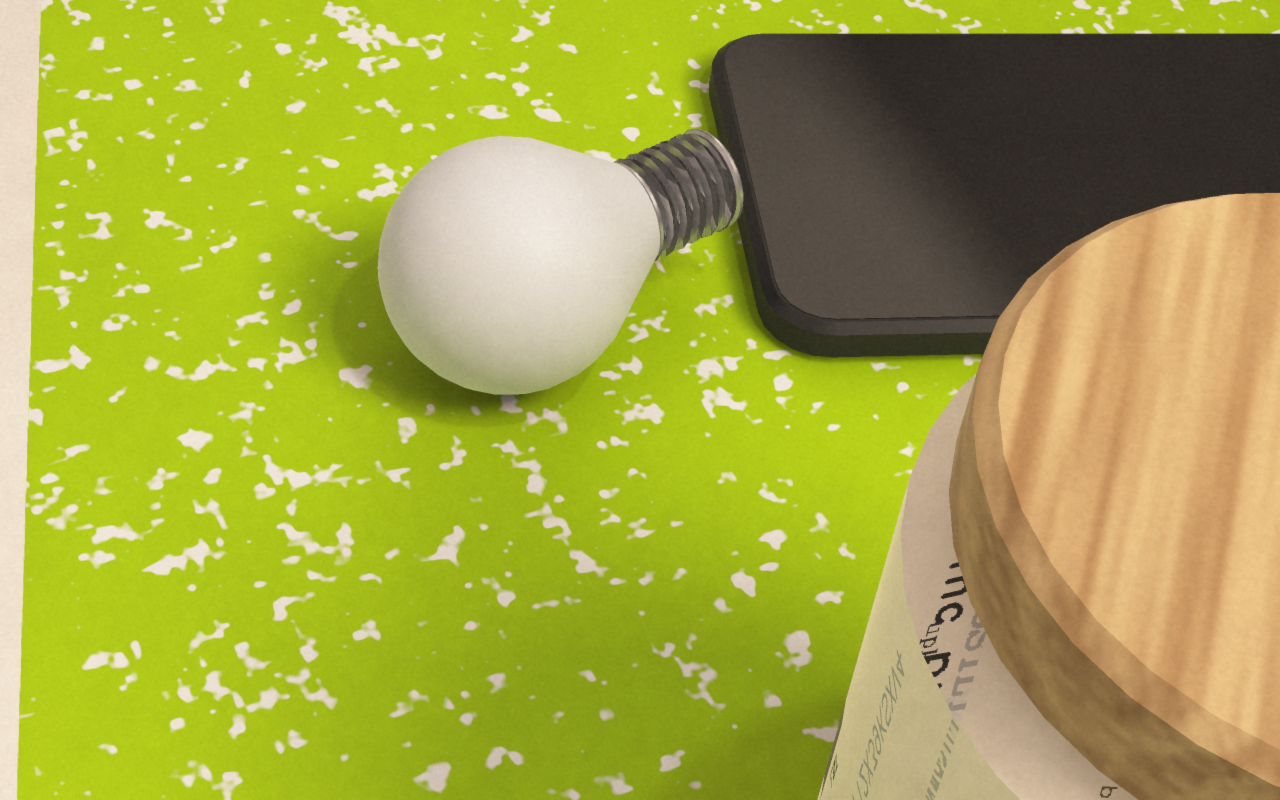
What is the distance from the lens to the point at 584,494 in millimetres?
351

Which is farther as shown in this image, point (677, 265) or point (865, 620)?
point (677, 265)

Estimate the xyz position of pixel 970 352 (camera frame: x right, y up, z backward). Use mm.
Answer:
(53, 8, -377)

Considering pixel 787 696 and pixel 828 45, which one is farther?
pixel 828 45

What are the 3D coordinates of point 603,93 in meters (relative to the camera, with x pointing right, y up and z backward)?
(-0.006, 0.054, -0.414)

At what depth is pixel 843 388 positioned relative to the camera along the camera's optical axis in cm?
37.2

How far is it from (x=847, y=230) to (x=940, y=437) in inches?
5.86

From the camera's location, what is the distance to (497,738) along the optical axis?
320mm

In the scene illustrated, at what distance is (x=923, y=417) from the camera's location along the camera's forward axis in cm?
36.9

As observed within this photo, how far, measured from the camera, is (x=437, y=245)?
0.34 metres

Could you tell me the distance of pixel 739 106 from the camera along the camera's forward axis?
40.3cm

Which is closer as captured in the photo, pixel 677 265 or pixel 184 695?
pixel 184 695

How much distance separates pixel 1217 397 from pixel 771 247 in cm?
16.4

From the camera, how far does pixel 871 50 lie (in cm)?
41.7

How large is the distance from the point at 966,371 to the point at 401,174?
0.327ft

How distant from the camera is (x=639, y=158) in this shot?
1.198ft

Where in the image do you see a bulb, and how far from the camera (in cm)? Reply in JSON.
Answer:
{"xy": [540, 251], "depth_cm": 33.6}

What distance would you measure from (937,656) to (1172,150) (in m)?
0.21
